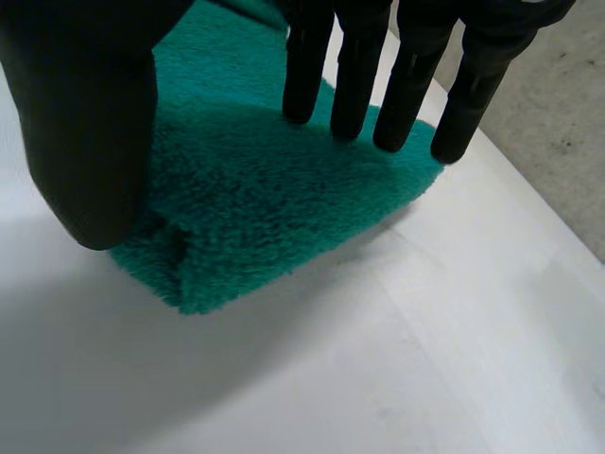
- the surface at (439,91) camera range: 0.635 metres
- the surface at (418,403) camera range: 0.161 metres
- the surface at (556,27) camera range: 0.564 metres
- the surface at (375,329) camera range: 0.174 metres
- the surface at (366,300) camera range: 0.182 metres
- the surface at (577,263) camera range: 0.462 metres
